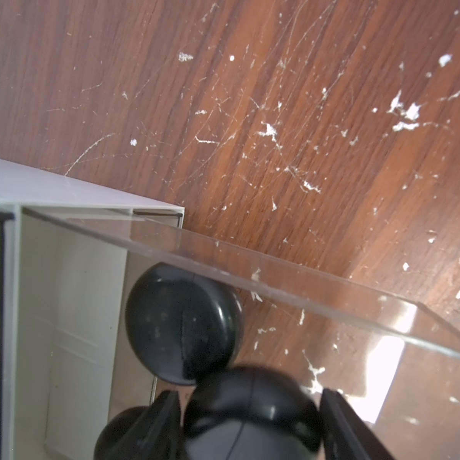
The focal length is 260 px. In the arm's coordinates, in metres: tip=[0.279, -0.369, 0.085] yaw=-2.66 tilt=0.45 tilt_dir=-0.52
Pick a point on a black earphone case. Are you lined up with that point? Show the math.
Black earphone case: pixel (252, 414)
Where the gripper would land: (246, 392)
Gap right in the image ≈ 0.005 m
Gap up in the image ≈ 0.002 m
Image right, in the arm's axes = (cos(yaw), sin(yaw)) = (cos(-2.66), sin(-2.66)) = (-0.886, -0.463)
Image up, in the arm's axes = (-sin(yaw), cos(yaw)) = (0.463, -0.886)
Move = gap right · image right + gap up · image up = 0.005 · (-0.886, -0.463) + 0.002 · (0.463, -0.886) = (-0.004, -0.004) m
Target = tip + move = (0.279, -0.369) + (-0.004, -0.004) = (0.275, -0.373) m
Distance to move = √((-0.004)² + (-0.004)²) = 0.006 m
Lined up (within 0.02 m)? 0.006 < 0.02, so yes
